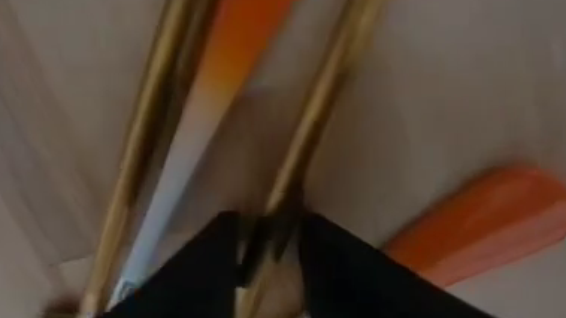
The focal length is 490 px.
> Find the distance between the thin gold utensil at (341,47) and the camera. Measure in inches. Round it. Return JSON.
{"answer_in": 3}
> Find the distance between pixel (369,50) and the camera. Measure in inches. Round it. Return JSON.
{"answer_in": 3}
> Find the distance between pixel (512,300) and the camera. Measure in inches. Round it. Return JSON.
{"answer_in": 4}
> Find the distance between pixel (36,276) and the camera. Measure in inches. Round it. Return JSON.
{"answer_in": 4}
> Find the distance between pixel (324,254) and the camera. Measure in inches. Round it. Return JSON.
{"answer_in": 3}
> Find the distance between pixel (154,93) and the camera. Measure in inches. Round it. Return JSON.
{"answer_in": 3}
